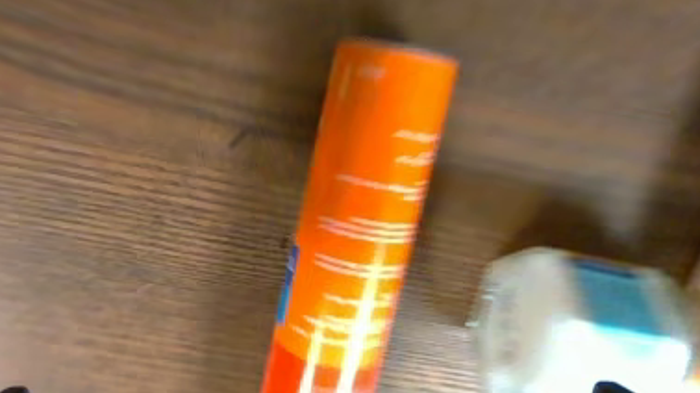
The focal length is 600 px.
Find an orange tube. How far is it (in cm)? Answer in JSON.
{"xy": [391, 82], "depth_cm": 13.4}
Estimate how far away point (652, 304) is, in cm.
15.2
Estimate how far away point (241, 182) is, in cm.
16.3
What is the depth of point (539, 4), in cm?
16.4
